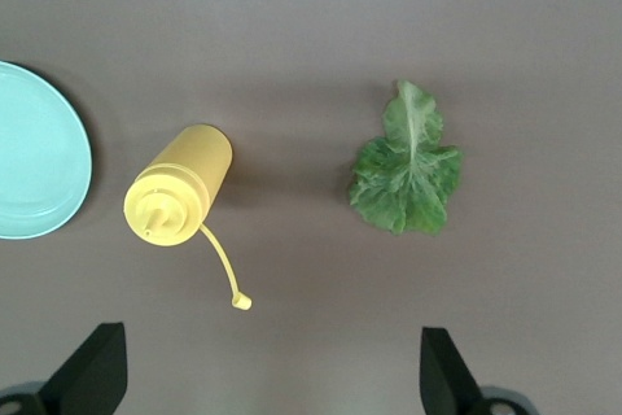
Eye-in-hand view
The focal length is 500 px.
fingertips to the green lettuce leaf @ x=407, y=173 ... 38.6 cm
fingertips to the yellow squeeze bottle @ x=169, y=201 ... 24.1 cm
